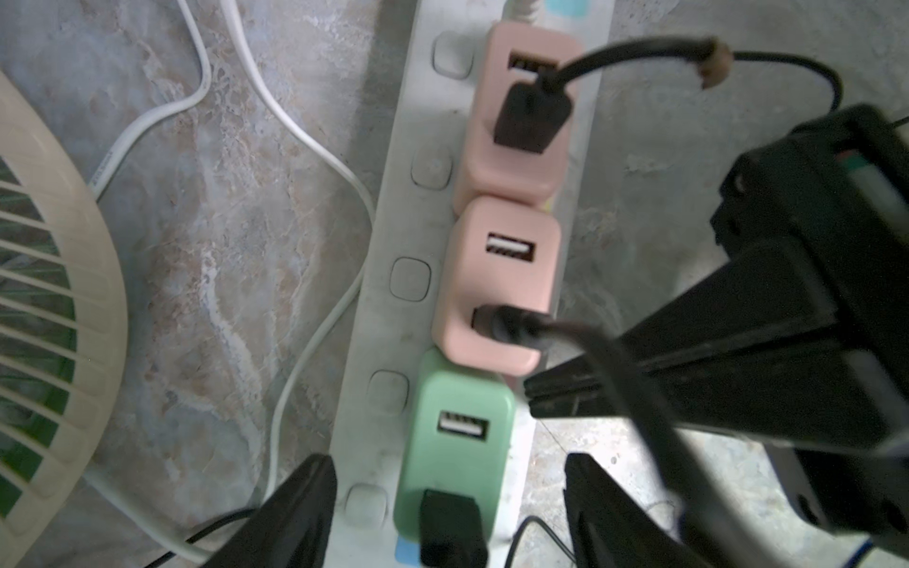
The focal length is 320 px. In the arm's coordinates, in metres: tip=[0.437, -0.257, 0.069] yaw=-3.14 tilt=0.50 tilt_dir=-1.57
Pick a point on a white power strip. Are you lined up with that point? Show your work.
White power strip: pixel (414, 216)
Spot straight below the gripper: (449, 468)
Offset right in the picture ≈ -0.013 m
Offset up in the picture ≈ 0.078 m
Picture right, in the arm's axes = (cos(yaw), sin(yaw)) = (cos(-3.14), sin(-3.14)) = (-1.000, -0.002)
Picture up, in the arm's axes = (-sin(yaw), cos(yaw)) = (0.002, -1.000)
Move = offset right × picture right + offset up × picture up = -0.013 × (-1.000, -0.002) + 0.078 × (0.002, -1.000) = (0.013, -0.078) m
New position = tip + move = (0.437, -0.257) + (0.013, -0.078) = (0.450, -0.335) m
Distance to move = √(0.013² + (-0.078)²) = 0.079 m
Lined up (within 0.02 m)? 0.079 ≥ 0.02, so no
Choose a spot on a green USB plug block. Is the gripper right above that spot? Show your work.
Green USB plug block: pixel (456, 454)
Spot straight below the gripper: (449, 468)
Offset right in the picture ≈ 0.002 m
Offset up in the picture ≈ 0.012 m
Picture right, in the arm's axes = (cos(yaw), sin(yaw)) = (cos(-3.14), sin(-3.14)) = (-1.000, -0.002)
Picture up, in the arm's axes = (-sin(yaw), cos(yaw)) = (0.002, -1.000)
Move = offset right × picture right + offset up × picture up = 0.002 × (-1.000, -0.002) + 0.012 × (0.002, -1.000) = (-0.002, -0.012) m
New position = tip + move = (0.437, -0.257) + (-0.002, -0.012) = (0.435, -0.269) m
Distance to move = √((-0.002)² + (-0.012)²) = 0.012 m
Lined up (within 0.02 m)? 0.012 < 0.02, so yes
